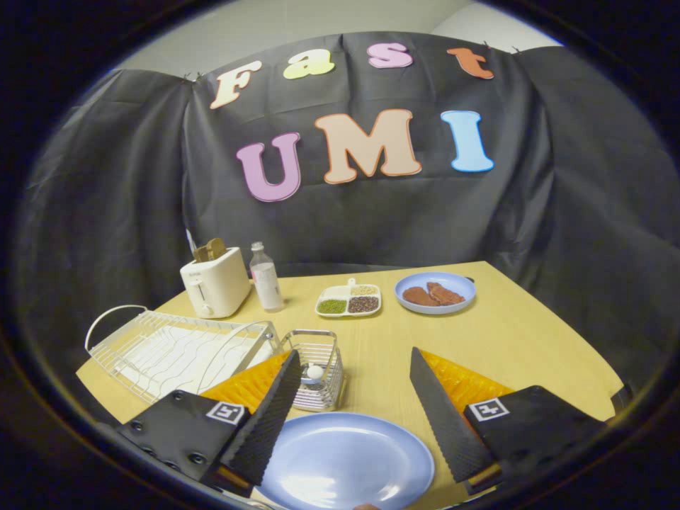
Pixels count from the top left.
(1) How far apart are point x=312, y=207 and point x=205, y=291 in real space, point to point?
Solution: 20.5 inches
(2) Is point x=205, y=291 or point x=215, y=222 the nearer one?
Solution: Point x=205, y=291
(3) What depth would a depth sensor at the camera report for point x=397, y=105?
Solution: 27.3 inches
